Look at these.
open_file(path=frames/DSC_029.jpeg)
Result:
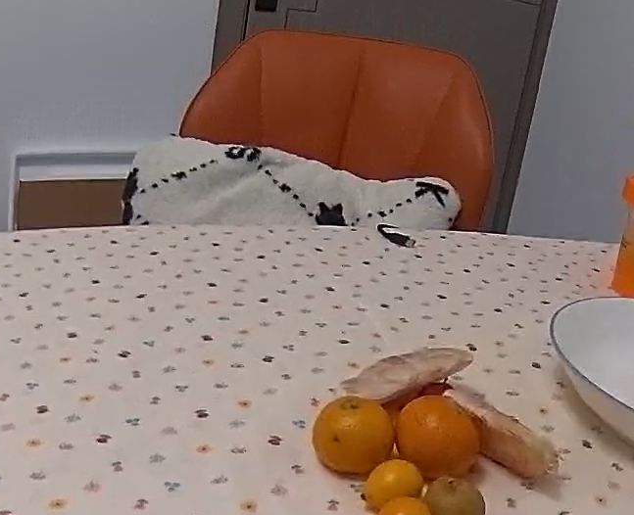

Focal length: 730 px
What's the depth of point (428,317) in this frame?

51.8 cm

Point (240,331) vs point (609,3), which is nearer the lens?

point (240,331)

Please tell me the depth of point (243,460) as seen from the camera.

34.0 cm

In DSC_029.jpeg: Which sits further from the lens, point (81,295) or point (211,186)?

point (211,186)

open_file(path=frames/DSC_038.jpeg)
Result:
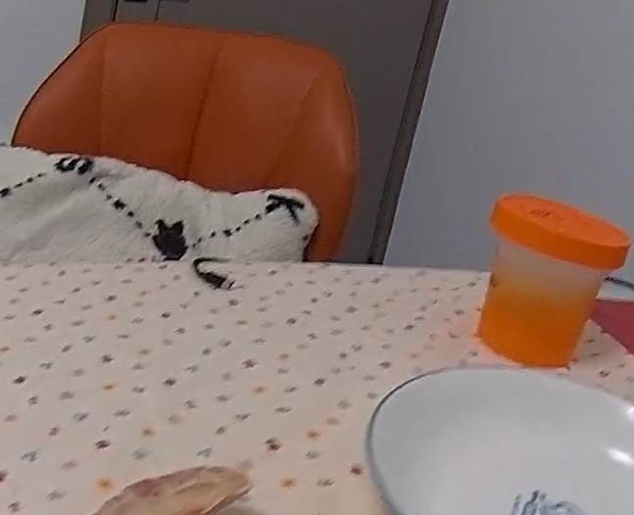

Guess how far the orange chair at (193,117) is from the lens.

99.0 cm

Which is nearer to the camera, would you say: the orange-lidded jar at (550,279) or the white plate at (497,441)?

the white plate

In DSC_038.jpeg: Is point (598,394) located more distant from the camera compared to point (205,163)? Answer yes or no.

no

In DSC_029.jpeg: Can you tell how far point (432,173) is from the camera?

106.1 cm

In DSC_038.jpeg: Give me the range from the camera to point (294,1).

168.1 cm

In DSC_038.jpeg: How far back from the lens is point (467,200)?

166.1 cm

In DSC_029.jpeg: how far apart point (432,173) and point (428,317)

57.5 cm

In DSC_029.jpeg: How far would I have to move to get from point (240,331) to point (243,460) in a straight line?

13.8 cm

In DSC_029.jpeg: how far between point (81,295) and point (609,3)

154.6 cm

